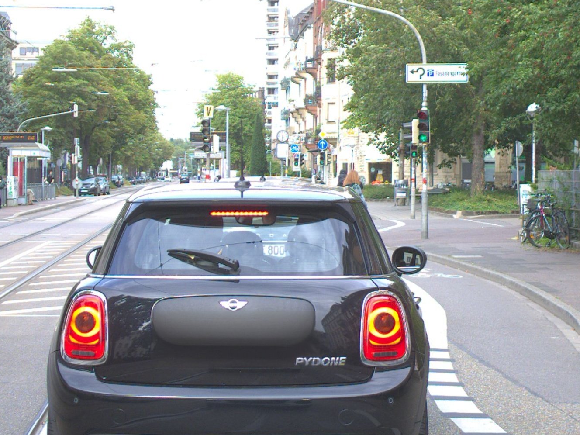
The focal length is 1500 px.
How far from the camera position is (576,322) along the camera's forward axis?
1576 centimetres

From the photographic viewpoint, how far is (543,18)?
71.4 feet

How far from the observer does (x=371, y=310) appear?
20.4 ft

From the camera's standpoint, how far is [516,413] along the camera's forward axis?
9.71m

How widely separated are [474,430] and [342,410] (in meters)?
3.09

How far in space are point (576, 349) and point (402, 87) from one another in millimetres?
45589

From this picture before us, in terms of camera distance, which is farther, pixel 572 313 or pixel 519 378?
pixel 572 313

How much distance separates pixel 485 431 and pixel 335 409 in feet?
10.1

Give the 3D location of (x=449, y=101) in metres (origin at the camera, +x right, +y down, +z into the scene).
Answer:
(6.37, -4.59, 59.90)

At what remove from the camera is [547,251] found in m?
27.7

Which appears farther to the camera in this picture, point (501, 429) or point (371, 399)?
point (501, 429)

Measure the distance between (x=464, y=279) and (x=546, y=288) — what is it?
3058 millimetres

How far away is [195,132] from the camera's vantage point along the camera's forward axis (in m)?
63.9

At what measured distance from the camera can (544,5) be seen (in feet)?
80.5

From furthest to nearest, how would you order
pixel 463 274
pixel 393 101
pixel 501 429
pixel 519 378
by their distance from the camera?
pixel 393 101 → pixel 463 274 → pixel 519 378 → pixel 501 429

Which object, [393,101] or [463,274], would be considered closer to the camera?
[463,274]

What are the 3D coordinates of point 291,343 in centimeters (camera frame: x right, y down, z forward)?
(1, 52, 622)

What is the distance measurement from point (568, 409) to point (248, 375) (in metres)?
4.31

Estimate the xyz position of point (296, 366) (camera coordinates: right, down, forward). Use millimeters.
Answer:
(29, 613, 6198)

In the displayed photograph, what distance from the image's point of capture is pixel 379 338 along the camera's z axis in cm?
618

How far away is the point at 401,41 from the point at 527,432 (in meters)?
52.5

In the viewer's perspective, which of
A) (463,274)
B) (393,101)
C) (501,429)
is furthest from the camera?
(393,101)

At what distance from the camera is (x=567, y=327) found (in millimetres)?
15117
